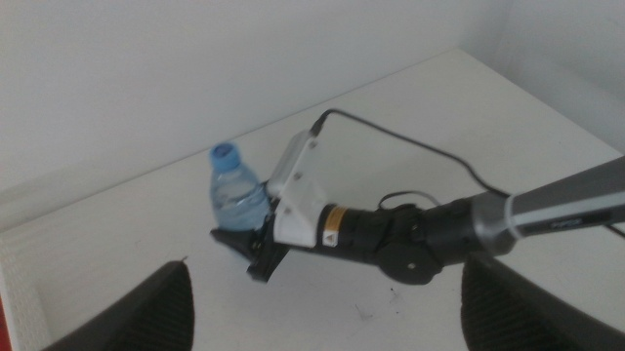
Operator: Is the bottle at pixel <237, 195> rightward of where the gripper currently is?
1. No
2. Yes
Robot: 1.
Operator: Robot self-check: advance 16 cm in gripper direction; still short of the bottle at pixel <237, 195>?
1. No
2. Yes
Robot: 2.
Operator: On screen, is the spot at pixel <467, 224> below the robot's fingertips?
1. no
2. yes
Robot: 1.
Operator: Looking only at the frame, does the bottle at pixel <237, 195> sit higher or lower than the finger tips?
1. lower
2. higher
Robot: 2.
